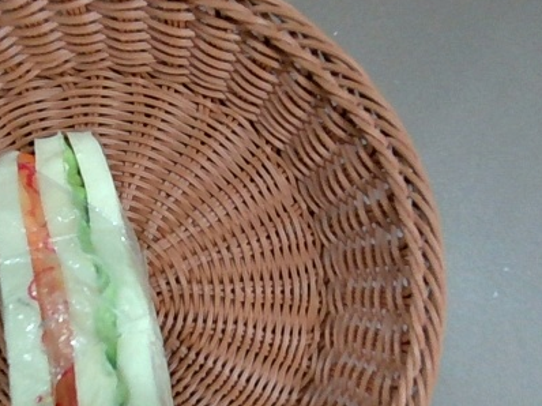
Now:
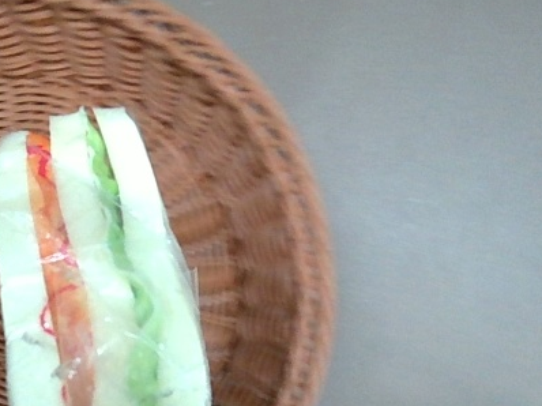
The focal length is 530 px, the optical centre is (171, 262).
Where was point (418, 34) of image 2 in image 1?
[537, 102]
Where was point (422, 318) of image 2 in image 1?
[491, 387]
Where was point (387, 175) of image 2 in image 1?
[482, 238]
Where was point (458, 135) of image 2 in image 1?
out of view
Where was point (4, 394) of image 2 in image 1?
out of view
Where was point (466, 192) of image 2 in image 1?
out of view
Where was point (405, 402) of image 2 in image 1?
out of view
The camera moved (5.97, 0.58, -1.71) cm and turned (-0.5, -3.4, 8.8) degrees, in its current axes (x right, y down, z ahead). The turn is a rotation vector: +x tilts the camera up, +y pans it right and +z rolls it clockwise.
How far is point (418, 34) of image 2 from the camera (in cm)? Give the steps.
In image 1: (537, 102)
Lens distortion: small
Corrected for the turn = (537, 102) rotated by (0.5, 3.4, -8.8) degrees = (556, 31)
Shift in x = 556 - 418 = 138 px
Pixels from centre = 556 - 171 = 385 px
Depth = (focal length · move right - pixels from centre · move ahead) / shift = (530 · 5.97 - 385 · (-1.71)) / 138 = (3164.1 - (-658.35)) / 138 = 3822.45 / 138 = 27.7 cm
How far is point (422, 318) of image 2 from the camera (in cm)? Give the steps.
In image 1: (491, 387)
Lens distortion: small
Corrected for the turn = (491, 387) rotated by (0.5, 3.4, -8.8) degrees = (551, 332)
Shift in x = 551 - 422 = 129 px
Pixels from centre = 551 - 171 = 380 px
Depth = (focal length · move right - pixels from centre · move ahead) / shift = (530 · 5.97 - 380 · (-1.71)) / 129 = (3164.1 - (-649.8)) / 129 = 3813.9 / 129 = 29.6 cm
